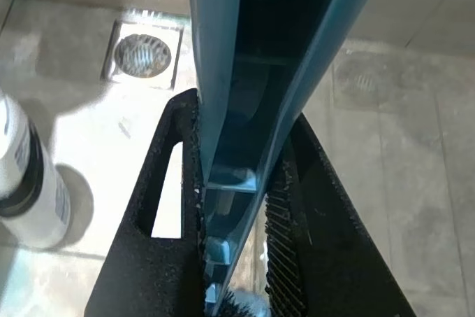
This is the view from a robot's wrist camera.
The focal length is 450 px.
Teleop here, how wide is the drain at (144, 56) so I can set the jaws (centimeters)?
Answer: Around 8.2 centimetres.
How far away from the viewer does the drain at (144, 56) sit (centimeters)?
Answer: Around 64.1 centimetres.
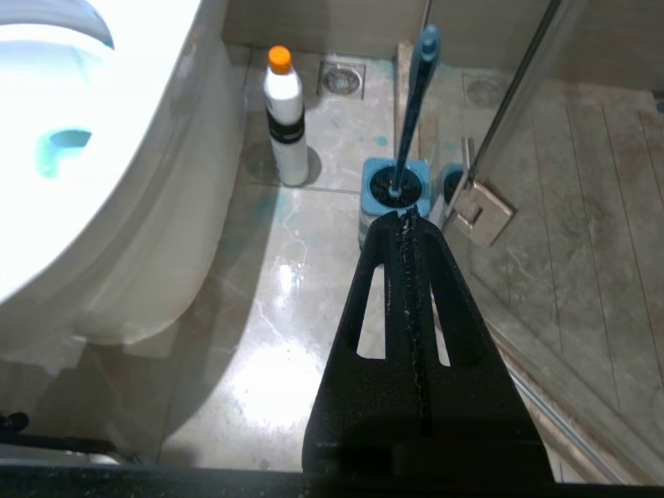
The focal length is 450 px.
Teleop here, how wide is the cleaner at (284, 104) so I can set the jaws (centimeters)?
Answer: Around 5.6 centimetres.
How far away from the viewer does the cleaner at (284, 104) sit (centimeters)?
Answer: Around 66.8 centimetres.
